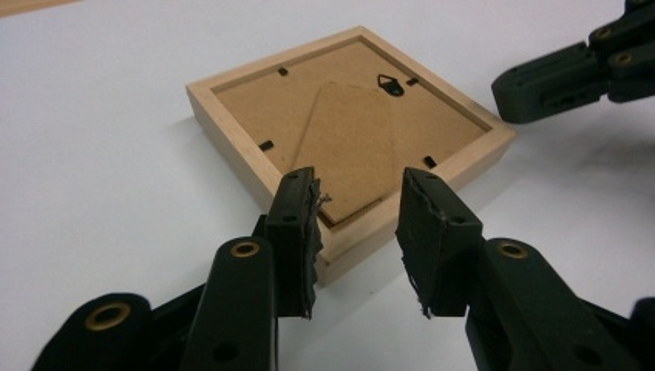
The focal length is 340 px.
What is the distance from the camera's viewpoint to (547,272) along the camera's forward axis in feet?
0.205

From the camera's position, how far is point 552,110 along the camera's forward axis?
0.152 metres

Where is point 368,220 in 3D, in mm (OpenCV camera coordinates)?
(16, 13, 130)

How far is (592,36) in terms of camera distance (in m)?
0.146

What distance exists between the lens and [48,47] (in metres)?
0.238

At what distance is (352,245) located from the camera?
123 millimetres

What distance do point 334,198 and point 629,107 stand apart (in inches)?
9.35

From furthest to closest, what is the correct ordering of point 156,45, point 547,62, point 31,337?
point 156,45, point 547,62, point 31,337

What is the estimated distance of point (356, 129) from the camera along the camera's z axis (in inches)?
6.25

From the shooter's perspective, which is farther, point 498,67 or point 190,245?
point 498,67

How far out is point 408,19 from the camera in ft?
0.952

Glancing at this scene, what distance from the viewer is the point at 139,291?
0.453 ft

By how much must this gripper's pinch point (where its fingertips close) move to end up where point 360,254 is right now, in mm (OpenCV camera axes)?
(4, 21, 25)

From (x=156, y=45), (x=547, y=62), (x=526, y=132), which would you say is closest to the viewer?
(x=547, y=62)

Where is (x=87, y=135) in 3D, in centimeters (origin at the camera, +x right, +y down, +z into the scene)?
(-13.7, -2.9, 18.9)

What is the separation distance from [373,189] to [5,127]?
8.29 inches

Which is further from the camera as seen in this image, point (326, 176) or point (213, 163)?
point (213, 163)

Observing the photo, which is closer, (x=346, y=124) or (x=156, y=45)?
(x=346, y=124)

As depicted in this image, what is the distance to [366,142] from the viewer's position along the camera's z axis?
0.505 feet

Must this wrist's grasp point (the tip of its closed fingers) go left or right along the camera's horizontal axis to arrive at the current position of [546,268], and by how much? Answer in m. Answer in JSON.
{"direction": "right", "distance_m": 0.032}

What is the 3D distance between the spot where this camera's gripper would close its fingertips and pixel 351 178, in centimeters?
3.1

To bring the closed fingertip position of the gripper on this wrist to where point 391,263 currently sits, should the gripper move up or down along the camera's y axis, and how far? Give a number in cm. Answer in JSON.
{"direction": "down", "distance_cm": 2.8}

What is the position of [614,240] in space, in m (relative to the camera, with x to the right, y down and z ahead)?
(0.143, 0.027, 0.166)

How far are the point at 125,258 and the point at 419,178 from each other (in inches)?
5.14

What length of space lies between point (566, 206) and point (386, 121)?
10.8 cm

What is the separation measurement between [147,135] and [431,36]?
0.226 metres

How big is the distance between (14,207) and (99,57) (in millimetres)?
125
